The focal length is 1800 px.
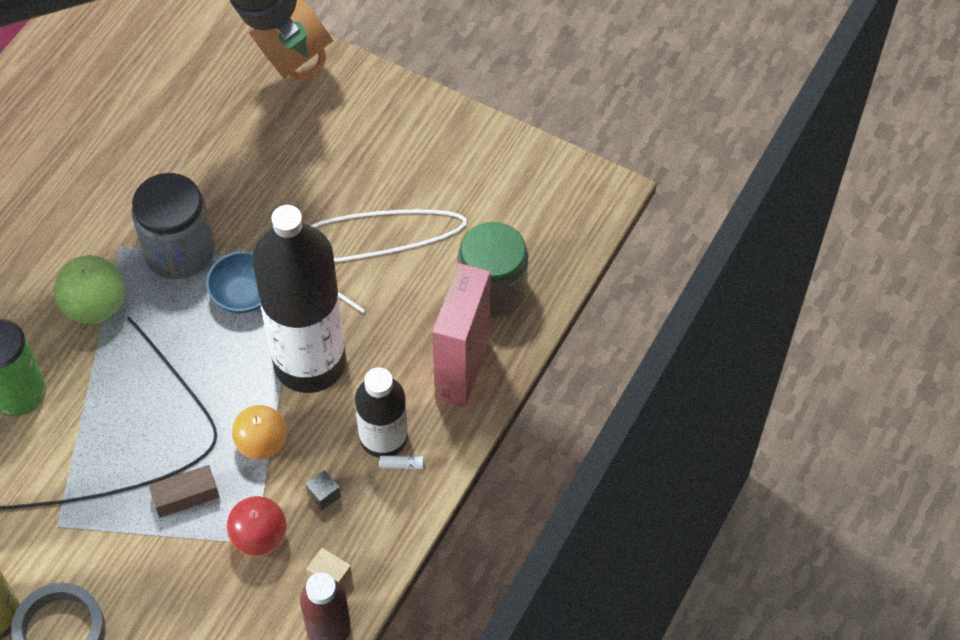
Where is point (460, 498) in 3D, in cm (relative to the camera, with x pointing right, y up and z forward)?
(-2.2, -20.5, 206.8)

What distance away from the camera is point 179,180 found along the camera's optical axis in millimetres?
2147

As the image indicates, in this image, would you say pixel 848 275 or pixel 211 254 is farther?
pixel 848 275

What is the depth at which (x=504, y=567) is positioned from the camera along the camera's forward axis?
2735 mm

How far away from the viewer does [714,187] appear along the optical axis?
3.085 meters

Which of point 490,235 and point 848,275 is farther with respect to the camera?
point 848,275

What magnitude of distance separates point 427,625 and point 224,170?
2.610ft

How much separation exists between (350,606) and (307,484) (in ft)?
0.485

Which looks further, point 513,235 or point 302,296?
point 513,235

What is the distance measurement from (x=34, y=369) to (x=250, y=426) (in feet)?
0.859

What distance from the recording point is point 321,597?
1.878 m

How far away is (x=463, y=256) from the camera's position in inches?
83.44

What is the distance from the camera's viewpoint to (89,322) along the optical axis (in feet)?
7.048

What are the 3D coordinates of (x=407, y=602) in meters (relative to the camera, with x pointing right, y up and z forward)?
(-0.109, -0.424, 2.706)

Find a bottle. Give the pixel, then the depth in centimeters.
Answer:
(325, 609), 189.6 centimeters

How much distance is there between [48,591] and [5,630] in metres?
0.061

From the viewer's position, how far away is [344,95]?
2.354 meters

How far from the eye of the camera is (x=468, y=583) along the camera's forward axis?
2722mm
